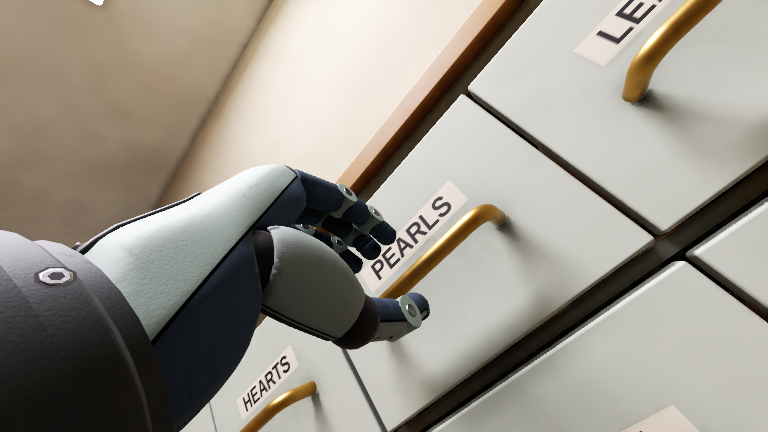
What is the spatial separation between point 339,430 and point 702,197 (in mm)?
263

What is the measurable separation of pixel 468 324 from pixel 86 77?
1.567 metres

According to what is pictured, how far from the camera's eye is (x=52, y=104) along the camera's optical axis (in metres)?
1.080

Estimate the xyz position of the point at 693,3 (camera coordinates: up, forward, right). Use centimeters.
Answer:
(8.4, 11.6, 12.3)

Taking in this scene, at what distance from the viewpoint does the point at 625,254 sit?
14.5 cm

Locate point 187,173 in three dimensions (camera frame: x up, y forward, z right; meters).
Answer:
(0.208, 1.429, -0.961)

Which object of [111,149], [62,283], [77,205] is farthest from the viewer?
[77,205]

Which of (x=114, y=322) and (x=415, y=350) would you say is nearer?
(x=114, y=322)

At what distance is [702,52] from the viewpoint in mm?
140

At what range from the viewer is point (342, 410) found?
224 mm

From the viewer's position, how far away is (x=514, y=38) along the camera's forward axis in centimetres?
19.2

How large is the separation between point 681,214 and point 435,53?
71.5 cm

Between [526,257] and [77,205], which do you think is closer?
[526,257]

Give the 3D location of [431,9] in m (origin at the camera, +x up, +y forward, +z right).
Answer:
(0.532, 0.754, 0.122)

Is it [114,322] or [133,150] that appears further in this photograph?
[133,150]

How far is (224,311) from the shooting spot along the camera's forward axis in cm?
6.0

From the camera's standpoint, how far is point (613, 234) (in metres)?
0.148

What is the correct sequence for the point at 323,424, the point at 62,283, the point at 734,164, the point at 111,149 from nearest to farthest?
the point at 62,283 → the point at 734,164 → the point at 323,424 → the point at 111,149

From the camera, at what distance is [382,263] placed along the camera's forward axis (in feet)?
0.731

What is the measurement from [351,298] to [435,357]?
129 millimetres

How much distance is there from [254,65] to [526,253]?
1385 millimetres

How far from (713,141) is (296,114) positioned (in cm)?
103.4

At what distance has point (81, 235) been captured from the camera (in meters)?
1.480
